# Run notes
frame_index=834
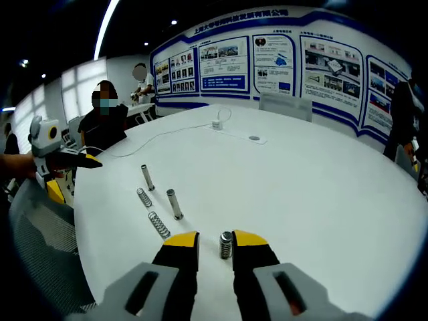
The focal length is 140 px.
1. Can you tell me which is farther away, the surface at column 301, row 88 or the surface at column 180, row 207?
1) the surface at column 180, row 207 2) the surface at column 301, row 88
2) the surface at column 301, row 88
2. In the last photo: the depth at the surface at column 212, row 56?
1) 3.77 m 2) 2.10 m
2) 2.10 m
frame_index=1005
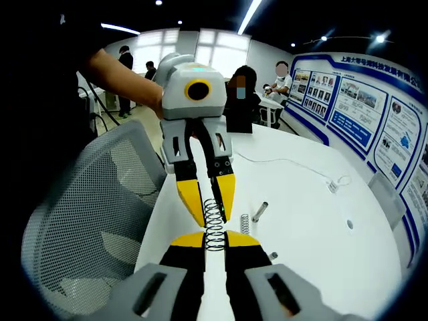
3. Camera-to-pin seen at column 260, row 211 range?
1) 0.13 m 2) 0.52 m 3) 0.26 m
3) 0.26 m
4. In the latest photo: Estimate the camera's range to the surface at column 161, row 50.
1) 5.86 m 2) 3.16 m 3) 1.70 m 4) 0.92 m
2) 3.16 m
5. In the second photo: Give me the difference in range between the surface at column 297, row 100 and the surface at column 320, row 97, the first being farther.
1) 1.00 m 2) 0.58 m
1) 1.00 m
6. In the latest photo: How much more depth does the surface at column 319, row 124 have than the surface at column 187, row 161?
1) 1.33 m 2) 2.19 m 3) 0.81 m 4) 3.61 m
2) 2.19 m
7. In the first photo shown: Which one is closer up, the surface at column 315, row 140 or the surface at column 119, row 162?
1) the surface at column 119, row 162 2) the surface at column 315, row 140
1) the surface at column 119, row 162
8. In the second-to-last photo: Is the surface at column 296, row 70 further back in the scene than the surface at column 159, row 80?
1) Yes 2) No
2) No
